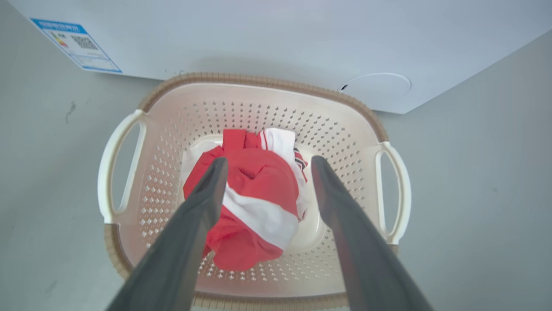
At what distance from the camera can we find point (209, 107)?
31.0 cm

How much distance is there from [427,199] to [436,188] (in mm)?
34

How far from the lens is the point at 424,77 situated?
0.310 metres

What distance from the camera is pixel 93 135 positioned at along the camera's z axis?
1.190ft

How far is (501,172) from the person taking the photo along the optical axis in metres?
0.466

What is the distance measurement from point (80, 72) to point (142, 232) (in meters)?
0.355

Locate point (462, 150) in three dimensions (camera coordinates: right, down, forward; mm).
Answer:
(414, -11, 465)

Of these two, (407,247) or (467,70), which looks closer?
(467,70)

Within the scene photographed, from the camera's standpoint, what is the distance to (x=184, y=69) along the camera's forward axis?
33.6 centimetres

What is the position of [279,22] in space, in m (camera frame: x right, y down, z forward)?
(0.004, -0.150, 0.234)

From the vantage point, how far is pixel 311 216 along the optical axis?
0.368 metres

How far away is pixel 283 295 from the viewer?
0.215 meters

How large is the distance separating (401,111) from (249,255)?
0.386 meters

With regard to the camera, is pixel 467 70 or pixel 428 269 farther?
pixel 428 269

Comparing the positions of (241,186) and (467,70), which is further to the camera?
(467,70)

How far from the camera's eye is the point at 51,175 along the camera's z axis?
33.9cm

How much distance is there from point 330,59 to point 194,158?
0.875ft

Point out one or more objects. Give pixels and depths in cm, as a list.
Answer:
- small dark stain [70,111]: 36.6 cm
